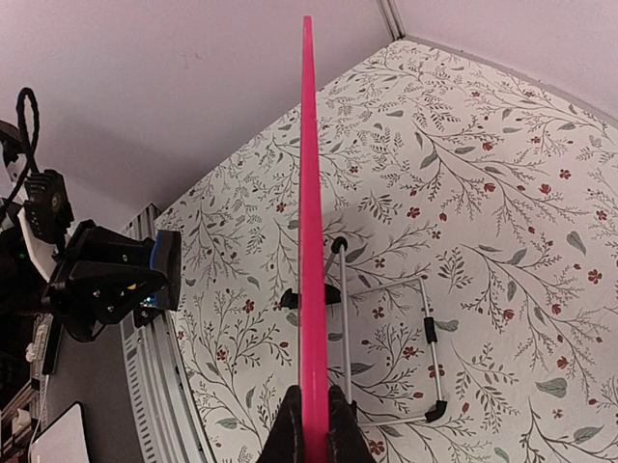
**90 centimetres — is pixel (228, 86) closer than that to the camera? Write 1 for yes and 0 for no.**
1

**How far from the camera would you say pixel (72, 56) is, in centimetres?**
44.7 centimetres

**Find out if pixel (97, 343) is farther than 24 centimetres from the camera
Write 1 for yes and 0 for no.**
1

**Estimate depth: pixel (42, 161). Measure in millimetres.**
525 millimetres

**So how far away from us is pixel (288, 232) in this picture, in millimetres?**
475 millimetres

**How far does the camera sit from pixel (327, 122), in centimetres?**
58.6 centimetres

